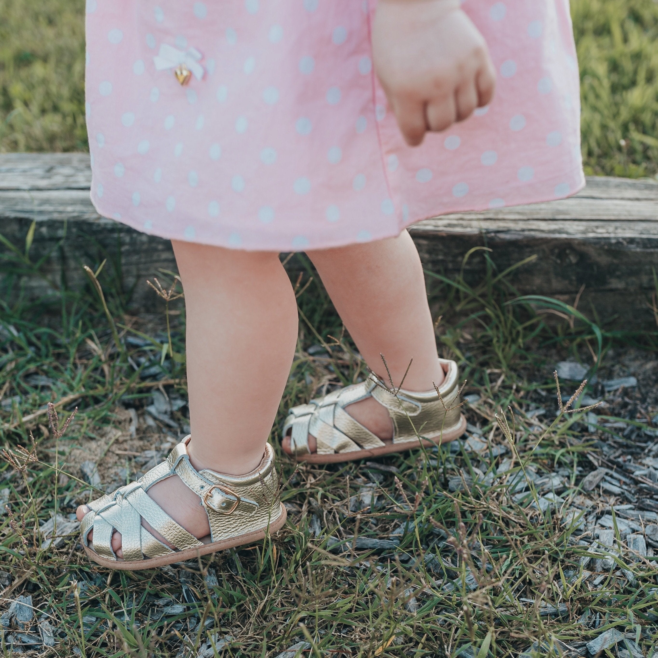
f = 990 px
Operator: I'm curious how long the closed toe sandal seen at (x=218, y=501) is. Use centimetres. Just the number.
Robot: 14
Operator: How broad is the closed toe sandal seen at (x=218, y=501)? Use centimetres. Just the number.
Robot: 7
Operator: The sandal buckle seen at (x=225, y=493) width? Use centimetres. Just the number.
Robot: 2
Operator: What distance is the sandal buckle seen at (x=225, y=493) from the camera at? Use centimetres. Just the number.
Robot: 67
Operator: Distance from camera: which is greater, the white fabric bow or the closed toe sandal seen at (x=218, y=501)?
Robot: closed toe sandal
